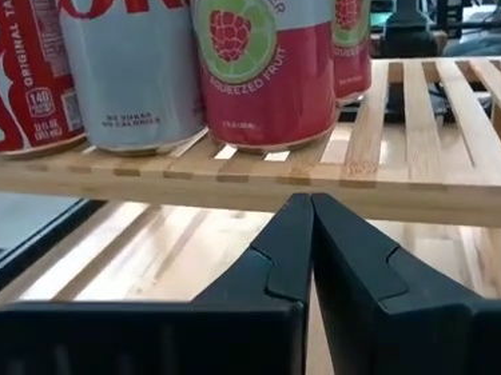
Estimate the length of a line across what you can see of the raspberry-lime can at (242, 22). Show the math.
Physical span ≈ 6.2 cm
Edges: (193, 27), (330, 15)
Span in pixels = √((330 − 193)² + (27 − 15)²) = 138 px
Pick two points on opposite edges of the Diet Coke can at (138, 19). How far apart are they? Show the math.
Physical span ≈ 5.8 cm
Edges: (63, 30), (188, 13)
Span in pixels = √((188 − 63)² + (30 − 13)²) = 126 px
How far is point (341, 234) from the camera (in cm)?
8.1
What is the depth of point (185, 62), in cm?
20.7
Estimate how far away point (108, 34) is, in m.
0.190
